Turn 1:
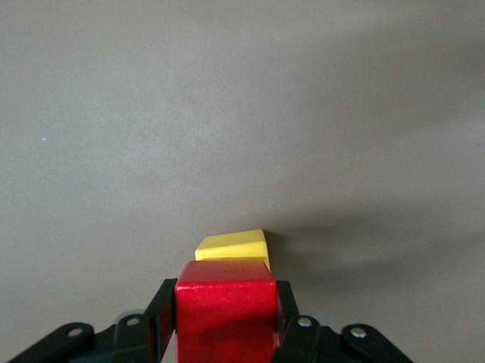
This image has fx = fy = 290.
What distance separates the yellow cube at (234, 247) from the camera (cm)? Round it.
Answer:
20 cm
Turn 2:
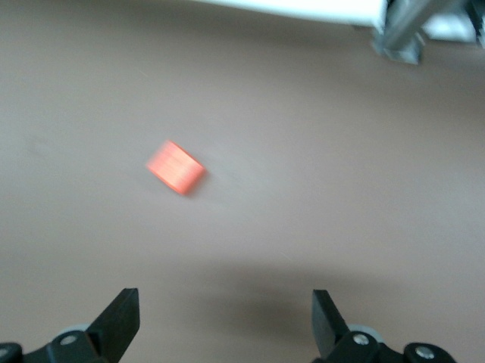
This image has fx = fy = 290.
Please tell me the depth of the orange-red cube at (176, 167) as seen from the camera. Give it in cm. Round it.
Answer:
40 cm
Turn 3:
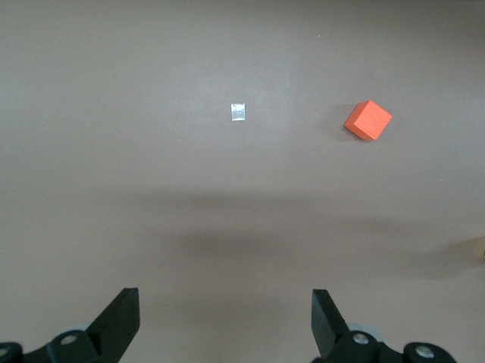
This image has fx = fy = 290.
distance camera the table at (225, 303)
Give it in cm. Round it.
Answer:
59 cm
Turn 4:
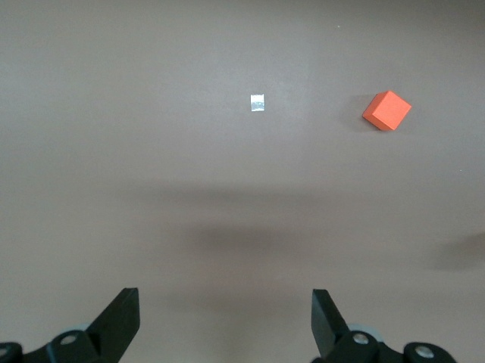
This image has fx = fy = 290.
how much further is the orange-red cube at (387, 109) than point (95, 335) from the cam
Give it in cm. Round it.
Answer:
39 cm
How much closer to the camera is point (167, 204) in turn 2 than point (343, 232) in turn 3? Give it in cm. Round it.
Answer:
13 cm
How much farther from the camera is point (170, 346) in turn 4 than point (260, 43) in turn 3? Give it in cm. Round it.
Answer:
12 cm
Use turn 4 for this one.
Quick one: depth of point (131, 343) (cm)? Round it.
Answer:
63 cm
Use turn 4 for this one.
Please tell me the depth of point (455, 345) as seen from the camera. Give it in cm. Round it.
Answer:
63 cm
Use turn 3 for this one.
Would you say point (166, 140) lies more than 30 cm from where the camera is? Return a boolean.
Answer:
true
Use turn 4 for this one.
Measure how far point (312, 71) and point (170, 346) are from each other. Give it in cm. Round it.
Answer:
64 cm
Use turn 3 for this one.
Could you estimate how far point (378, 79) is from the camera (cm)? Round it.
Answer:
53 cm
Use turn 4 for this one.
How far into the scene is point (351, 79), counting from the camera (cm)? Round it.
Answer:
53 cm
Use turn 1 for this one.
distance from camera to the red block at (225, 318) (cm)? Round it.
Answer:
14 cm
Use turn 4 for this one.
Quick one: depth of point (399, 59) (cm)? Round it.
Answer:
53 cm
